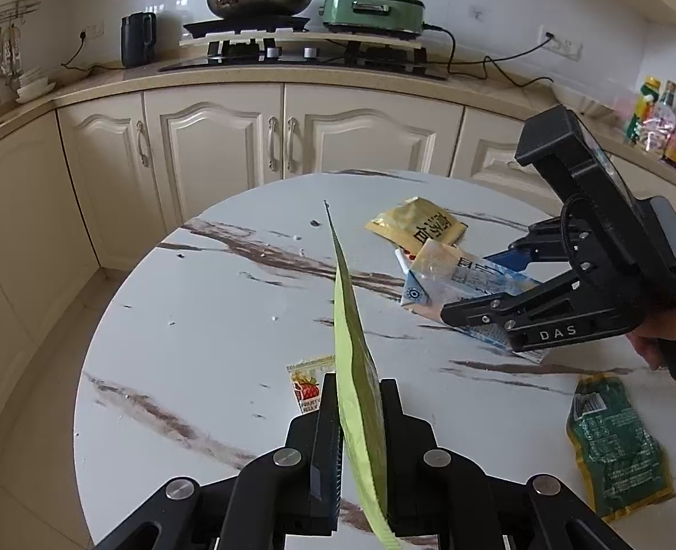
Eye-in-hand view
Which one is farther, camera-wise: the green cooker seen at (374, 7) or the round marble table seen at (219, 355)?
The green cooker.
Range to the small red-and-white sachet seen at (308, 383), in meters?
~0.186 meters.
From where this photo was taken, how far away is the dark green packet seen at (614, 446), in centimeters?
~15.8 centimeters.
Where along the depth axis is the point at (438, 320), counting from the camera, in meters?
~0.256 meters.
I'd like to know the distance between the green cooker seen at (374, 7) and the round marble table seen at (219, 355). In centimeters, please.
~78.3 centimeters.
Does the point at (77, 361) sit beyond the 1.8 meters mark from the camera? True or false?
False.
